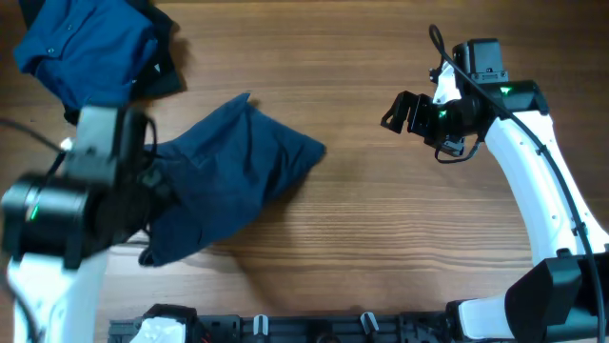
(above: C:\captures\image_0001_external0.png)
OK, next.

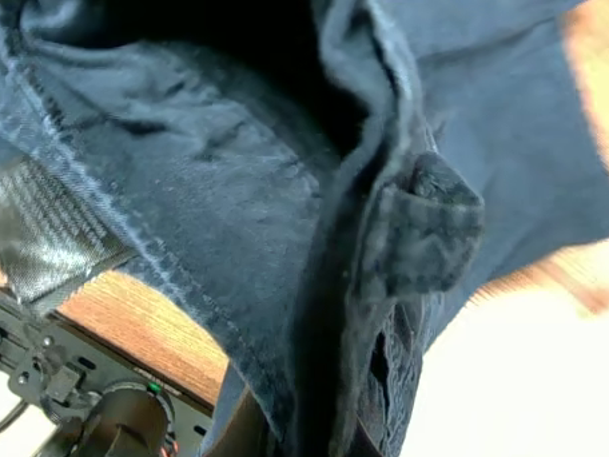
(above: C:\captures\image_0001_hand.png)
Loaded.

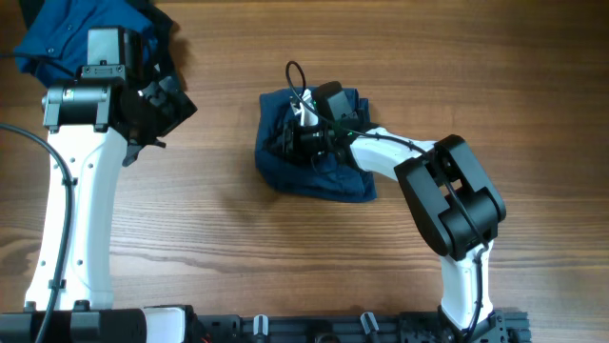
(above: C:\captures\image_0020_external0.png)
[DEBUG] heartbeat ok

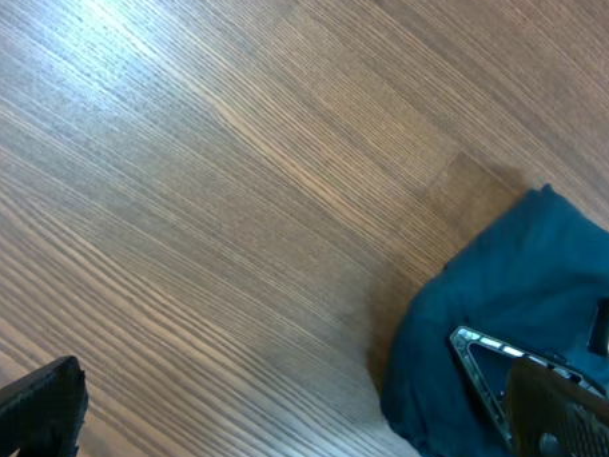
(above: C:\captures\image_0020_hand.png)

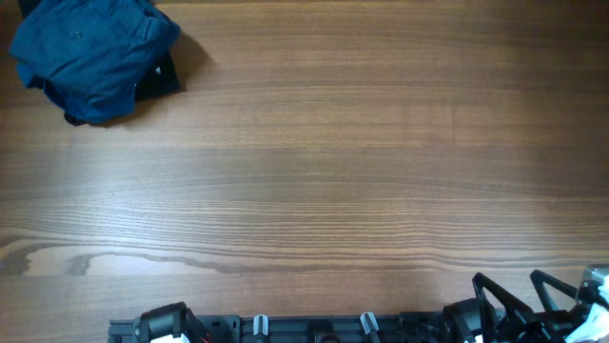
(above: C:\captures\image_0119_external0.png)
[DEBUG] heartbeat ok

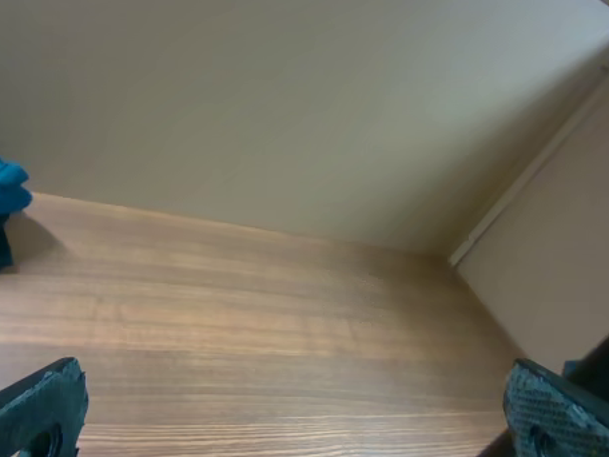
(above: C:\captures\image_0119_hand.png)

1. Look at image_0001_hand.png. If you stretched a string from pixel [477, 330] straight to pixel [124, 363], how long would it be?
roughly 12.4 in
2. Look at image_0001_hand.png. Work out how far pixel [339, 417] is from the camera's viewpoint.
I'd estimate 2.6 in.
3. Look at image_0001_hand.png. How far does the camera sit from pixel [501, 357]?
Roughly 16.3 in from the viewpoint.
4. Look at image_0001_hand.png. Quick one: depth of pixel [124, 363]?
Pixel [124, 363] sits about 13.9 in away.
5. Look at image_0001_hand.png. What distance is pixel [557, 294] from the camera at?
Pixel [557, 294] sits about 16.2 in away.
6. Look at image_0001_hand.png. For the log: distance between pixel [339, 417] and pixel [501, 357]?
15.9 in
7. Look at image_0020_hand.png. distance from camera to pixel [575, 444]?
Its depth is about 2.9 in.
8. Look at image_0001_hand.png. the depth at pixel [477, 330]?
The depth is 16.1 in.
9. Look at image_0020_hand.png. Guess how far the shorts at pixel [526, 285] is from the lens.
12.2 in or so.
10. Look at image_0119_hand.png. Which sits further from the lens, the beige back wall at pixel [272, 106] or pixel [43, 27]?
The beige back wall at pixel [272, 106] is further.
